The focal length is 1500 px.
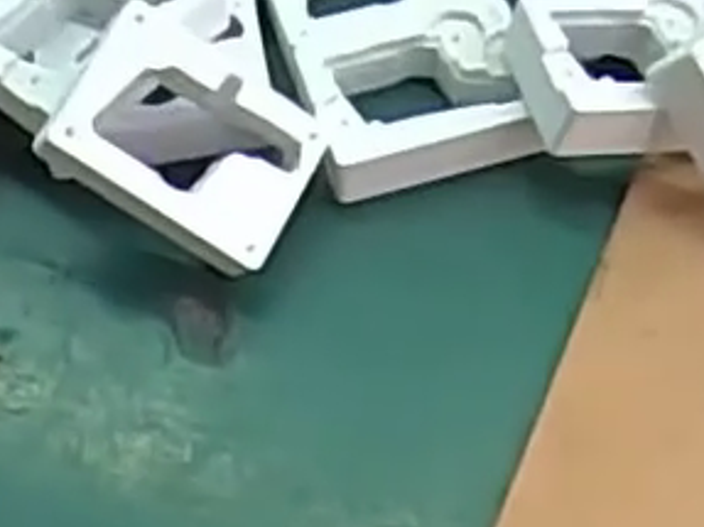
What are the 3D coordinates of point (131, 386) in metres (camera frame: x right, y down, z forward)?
(-0.050, 0.028, 0.340)

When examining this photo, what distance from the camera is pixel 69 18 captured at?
14.75 inches

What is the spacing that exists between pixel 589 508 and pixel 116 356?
11.2 centimetres

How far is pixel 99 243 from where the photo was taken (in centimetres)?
36.5

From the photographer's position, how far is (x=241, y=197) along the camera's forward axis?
34.5 centimetres

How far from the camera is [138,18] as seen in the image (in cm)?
33.9

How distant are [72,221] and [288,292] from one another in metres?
0.057

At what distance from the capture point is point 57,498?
32.2cm

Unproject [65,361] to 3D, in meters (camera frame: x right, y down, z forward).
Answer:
(-0.065, 0.022, 0.344)

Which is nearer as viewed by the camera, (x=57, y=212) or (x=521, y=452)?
(x=521, y=452)

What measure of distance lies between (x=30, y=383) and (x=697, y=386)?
15.0 cm

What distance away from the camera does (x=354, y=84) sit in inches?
15.01

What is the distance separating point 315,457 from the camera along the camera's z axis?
33.0 centimetres

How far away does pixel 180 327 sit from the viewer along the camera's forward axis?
0.351 meters

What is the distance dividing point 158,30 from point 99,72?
0.018 metres

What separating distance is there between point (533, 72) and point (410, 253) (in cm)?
5.3

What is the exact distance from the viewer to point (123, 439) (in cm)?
33.1

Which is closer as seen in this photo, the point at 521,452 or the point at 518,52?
the point at 521,452

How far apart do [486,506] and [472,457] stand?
1.2cm

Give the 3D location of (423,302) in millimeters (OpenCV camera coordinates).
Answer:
(17, 9, 353)
